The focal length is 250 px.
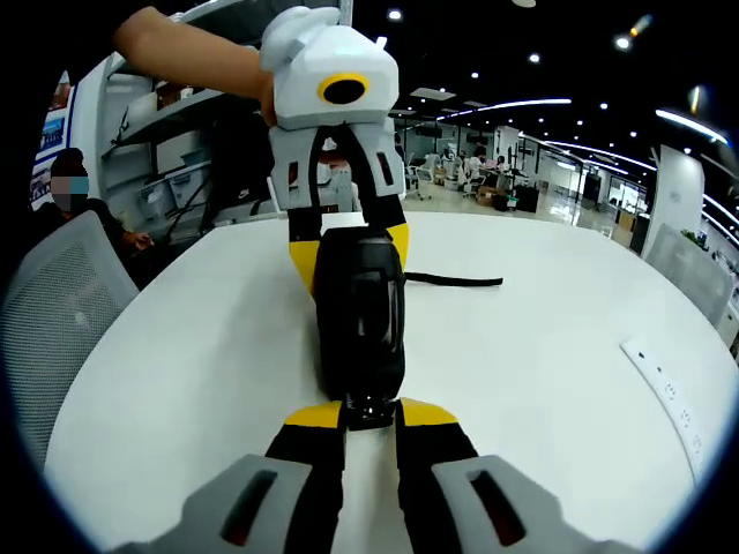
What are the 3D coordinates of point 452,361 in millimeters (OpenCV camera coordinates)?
(55, 54, 159)

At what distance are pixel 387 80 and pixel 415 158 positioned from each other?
598.6cm

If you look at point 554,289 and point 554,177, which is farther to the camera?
point 554,177

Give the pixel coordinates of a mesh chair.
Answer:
(59,336)

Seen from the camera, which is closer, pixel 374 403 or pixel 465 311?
pixel 374 403

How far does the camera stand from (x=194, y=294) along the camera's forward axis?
22.5 cm

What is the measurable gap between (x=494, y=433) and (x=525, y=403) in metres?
0.033

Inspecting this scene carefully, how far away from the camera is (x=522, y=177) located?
403.6 centimetres

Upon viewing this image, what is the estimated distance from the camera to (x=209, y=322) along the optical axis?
7.38 inches

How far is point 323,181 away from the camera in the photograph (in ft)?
3.492

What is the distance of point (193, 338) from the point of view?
16.8 cm

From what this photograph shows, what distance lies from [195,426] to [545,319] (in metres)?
0.298

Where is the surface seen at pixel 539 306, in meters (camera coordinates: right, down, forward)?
(0.174, 0.023, 0.214)

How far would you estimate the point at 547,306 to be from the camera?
0.213 metres

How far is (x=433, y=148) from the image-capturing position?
5273 millimetres

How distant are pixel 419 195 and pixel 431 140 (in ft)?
6.800

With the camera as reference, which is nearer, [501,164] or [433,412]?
[433,412]

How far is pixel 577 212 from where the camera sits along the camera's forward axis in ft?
12.103
